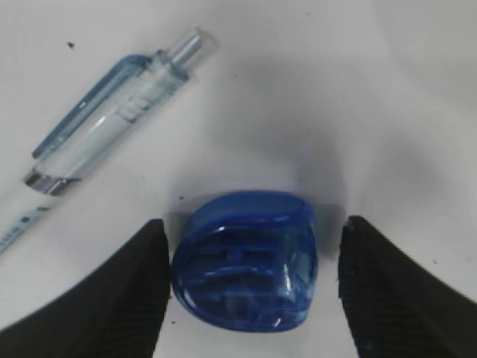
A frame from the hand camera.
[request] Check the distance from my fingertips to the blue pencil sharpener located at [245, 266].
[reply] The gap is 1.3 cm.
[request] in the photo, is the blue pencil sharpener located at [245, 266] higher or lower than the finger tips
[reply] In the photo, the blue pencil sharpener located at [245, 266] appears lower than the finger tips.
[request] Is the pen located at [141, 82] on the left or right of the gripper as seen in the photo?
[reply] Left!
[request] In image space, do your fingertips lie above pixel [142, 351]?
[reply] Yes.
